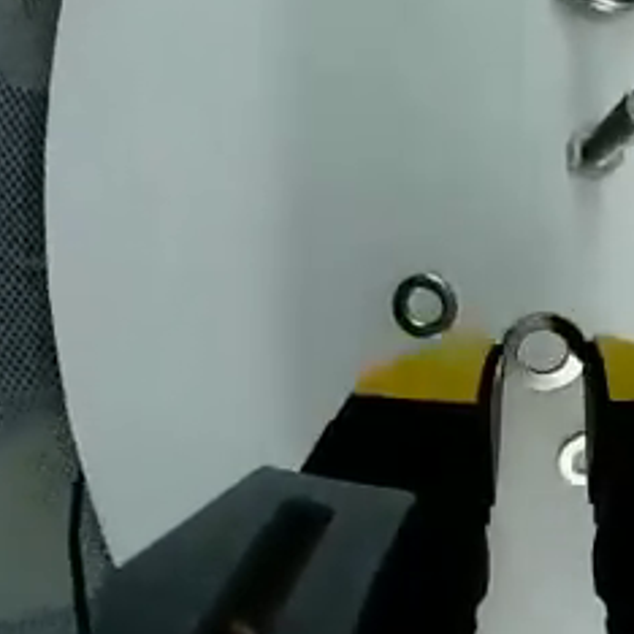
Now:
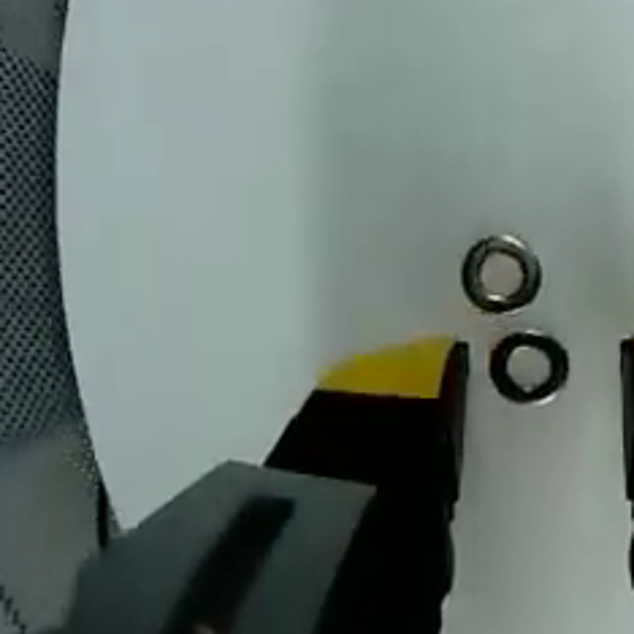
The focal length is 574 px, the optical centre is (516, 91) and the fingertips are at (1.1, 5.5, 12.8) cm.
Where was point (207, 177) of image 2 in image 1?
[182, 207]
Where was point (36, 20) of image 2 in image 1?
[24, 45]
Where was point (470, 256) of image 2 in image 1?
[400, 289]
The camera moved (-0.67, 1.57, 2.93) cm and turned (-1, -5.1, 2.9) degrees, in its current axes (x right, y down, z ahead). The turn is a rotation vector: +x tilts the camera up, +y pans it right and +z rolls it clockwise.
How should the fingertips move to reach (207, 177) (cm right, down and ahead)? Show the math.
Match in image 1: (182, 207)
Lens distortion: too large to triangulate
Estimated depth ~ 14.5 cm
Right of the camera ~ -8.8 cm
Down from the camera ~ 2.4 cm
From the fingertips = (right, down, depth) - fingertips = (-8.8, 2.4, 14.5) - (1.1, 5.5, 12.8) = (-9.9, -3.1, 1.7) cm
Between the fingers? no
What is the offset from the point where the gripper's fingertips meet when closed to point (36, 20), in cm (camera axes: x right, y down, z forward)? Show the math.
Match in image 1: (24, 45)
Lens distortion: too large to triangulate
Estimated depth ~ 16.3 cm
Right of the camera ~ -18.6 cm
Down from the camera ~ -2.8 cm
From the fingertips = (right, down, depth) - fingertips = (-18.6, -2.8, 16.3) - (1.1, 5.5, 12.8) = (-19.7, -8.3, 3.5) cm
Between the fingers? no
